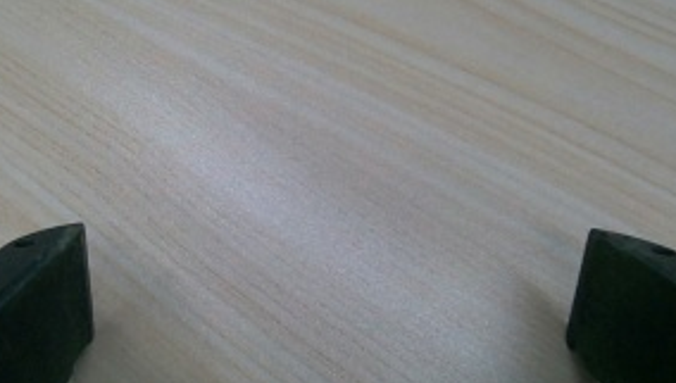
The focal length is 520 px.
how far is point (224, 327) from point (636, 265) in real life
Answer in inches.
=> ~2.7 inches
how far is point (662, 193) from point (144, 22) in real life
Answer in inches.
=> ~5.1 inches
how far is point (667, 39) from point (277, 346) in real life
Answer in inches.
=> ~5.0 inches
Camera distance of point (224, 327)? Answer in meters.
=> ~0.097 meters
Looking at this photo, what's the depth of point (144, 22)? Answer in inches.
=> ~5.2 inches
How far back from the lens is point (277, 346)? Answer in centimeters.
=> ~9.7 centimeters
